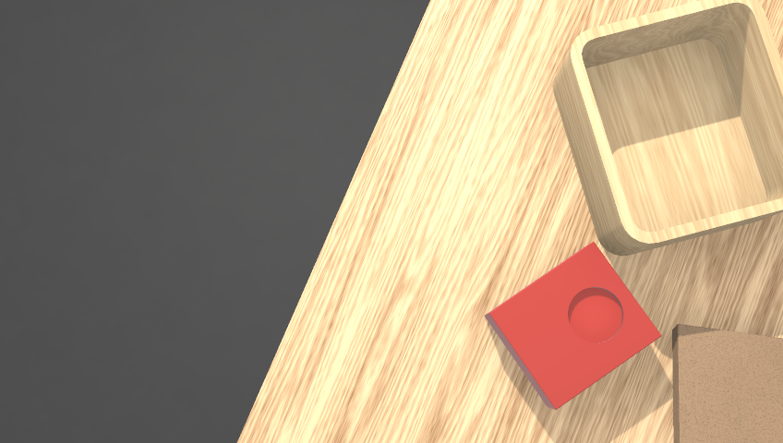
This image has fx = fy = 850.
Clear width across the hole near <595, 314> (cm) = 3.4 cm
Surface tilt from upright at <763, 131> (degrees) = 0 degrees
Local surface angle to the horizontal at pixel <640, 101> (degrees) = 0 degrees
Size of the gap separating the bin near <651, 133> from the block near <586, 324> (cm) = 1.1 cm
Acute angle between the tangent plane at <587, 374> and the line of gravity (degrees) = 90 degrees
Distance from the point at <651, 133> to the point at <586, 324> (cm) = 14.0 cm
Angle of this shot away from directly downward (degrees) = 9 degrees
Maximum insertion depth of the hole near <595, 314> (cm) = 0.5 cm
